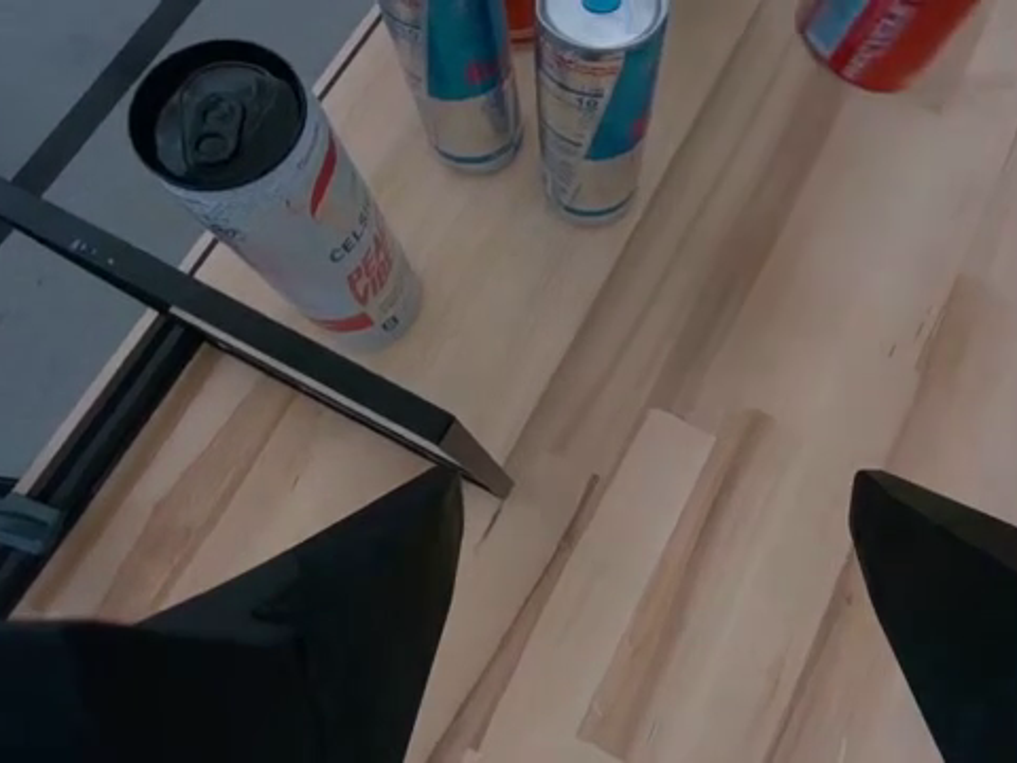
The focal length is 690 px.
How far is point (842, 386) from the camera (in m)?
0.405
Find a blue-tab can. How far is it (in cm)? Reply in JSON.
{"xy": [488, 138], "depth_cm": 35.6}
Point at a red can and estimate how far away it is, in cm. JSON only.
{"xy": [873, 39], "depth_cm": 29.9}
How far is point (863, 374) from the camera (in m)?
0.408
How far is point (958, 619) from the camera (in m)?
0.082
